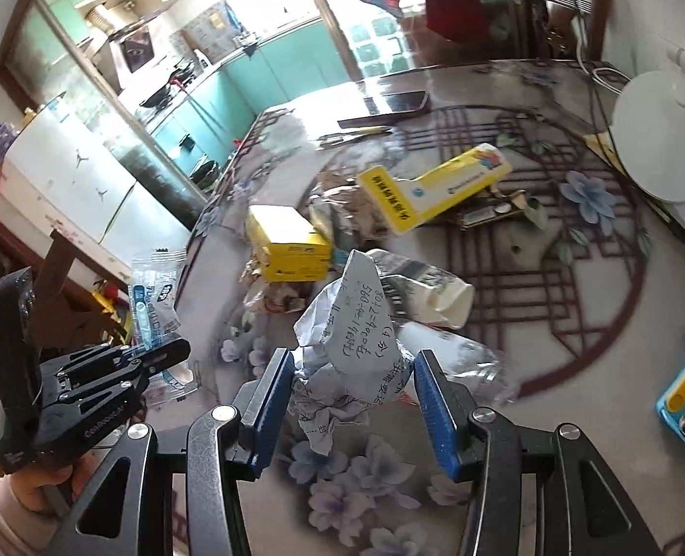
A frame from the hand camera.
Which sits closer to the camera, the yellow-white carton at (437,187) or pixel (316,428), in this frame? It's pixel (316,428).
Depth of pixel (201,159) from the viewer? Looks like 2038 mm.
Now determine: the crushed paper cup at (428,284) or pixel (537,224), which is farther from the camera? Pixel (537,224) is more distant.
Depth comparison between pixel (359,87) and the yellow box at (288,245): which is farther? Probably pixel (359,87).
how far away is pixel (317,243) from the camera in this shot Around 262 mm.
